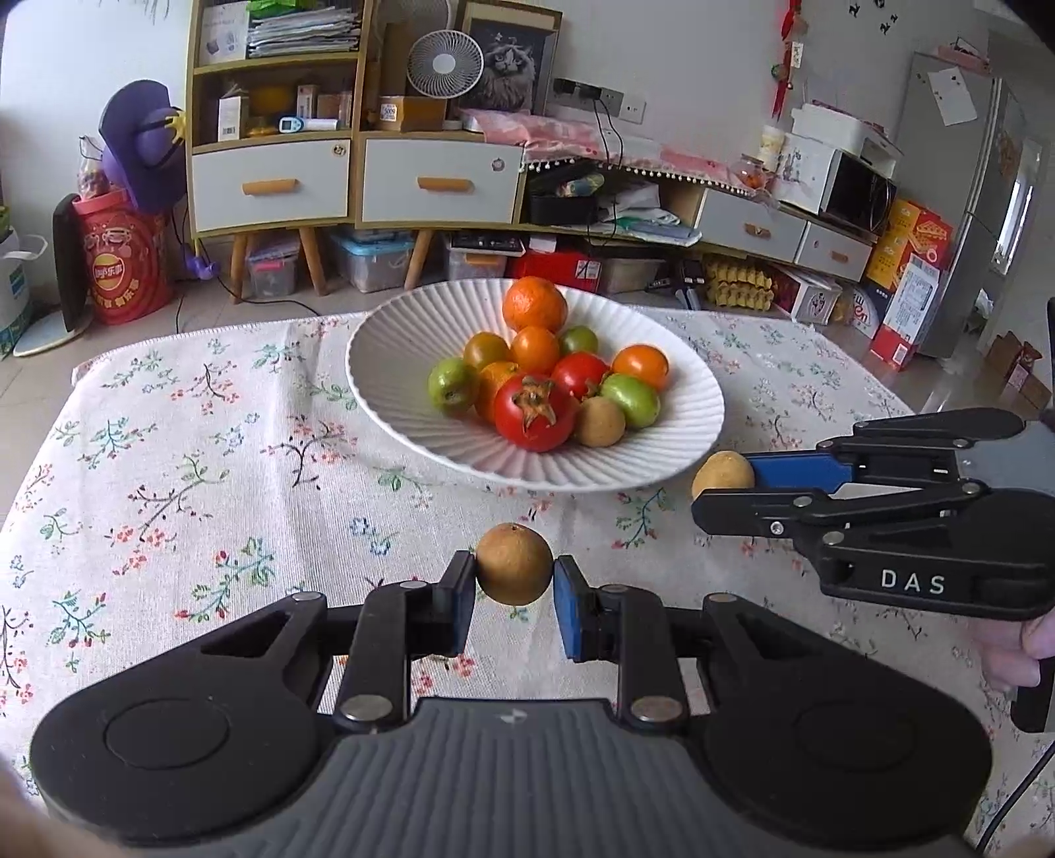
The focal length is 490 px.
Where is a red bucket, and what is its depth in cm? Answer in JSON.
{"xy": [128, 264], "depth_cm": 83.2}
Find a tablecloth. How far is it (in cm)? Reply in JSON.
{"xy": [198, 462], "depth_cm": 22.0}
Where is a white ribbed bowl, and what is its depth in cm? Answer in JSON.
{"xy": [409, 330], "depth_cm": 28.4}
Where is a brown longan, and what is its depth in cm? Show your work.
Pixel: (515, 562)
Opposite edges: (514, 523), (514, 606)
Size in the image = 606 − 523 = 83 px
Physical size ≈ 2.5 cm
Depth = focal length × physical size / size in the image = 490 × 2.5 / 83 = 14.8 cm
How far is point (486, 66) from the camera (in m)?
0.983
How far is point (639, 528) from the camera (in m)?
0.232
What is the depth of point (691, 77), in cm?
112.7
